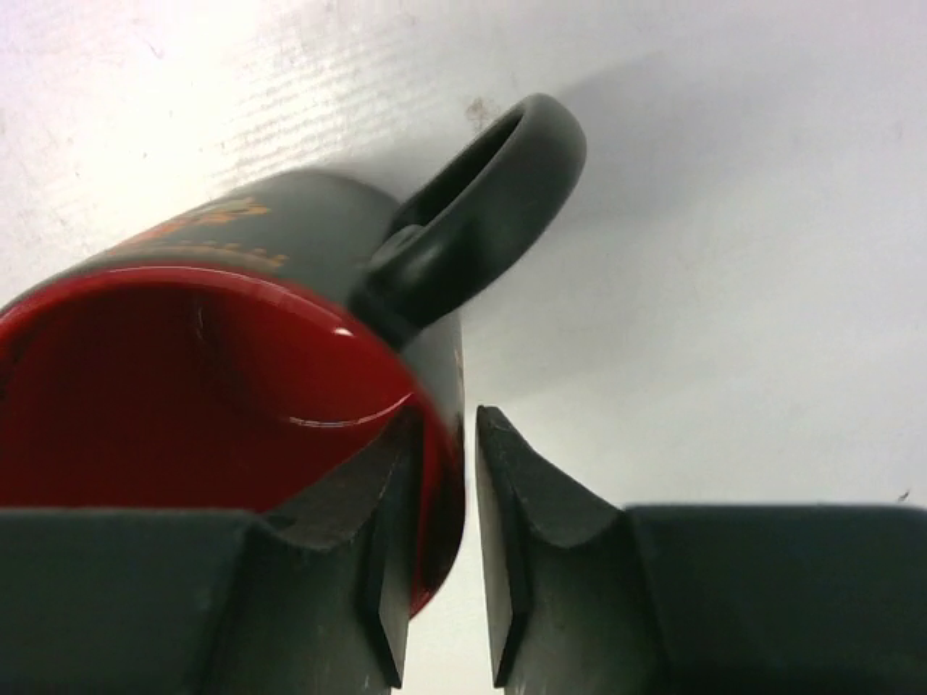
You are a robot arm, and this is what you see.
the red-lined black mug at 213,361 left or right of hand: left
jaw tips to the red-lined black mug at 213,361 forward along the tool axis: 5 centimeters
